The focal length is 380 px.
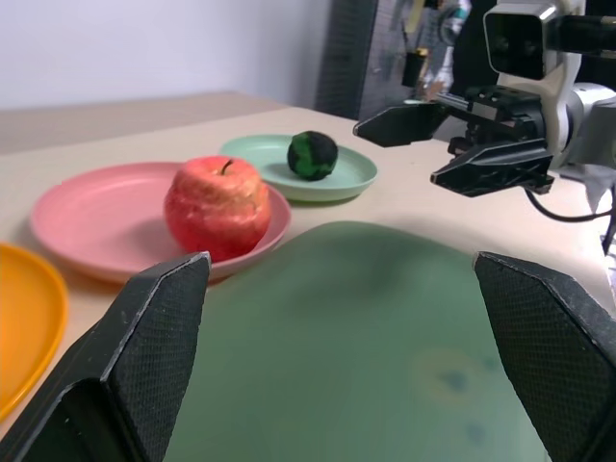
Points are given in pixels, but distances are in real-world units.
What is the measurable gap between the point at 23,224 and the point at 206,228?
0.163 meters

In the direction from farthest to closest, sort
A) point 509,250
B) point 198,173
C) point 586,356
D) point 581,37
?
point 509,250 → point 198,173 → point 581,37 → point 586,356

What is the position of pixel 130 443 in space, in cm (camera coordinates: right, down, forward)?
(-2.9, 3.5, 6.1)

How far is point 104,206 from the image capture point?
1.057 ft

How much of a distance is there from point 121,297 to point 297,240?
0.253 meters

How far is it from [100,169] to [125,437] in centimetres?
33.7

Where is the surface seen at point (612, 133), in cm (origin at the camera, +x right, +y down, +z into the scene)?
(20.6, -6.7, 25.2)

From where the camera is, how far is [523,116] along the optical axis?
8.55 inches

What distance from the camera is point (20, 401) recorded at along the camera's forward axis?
164 mm

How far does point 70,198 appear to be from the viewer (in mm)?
313

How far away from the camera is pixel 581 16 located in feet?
0.608

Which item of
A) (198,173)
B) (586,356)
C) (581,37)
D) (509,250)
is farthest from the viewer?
(509,250)

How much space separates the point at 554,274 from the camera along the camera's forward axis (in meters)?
0.075

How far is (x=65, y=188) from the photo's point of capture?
314 mm

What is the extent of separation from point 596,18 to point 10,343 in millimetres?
333

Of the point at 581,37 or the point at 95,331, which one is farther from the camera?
the point at 581,37

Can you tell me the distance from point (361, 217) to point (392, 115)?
0.143 metres

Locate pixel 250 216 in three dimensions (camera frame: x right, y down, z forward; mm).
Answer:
(-40, -11, 263)

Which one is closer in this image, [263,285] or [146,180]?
[263,285]

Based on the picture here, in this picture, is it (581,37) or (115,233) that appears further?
(115,233)

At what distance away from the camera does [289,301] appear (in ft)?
0.819

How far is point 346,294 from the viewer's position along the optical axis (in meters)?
0.264

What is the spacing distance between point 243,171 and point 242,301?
0.091m
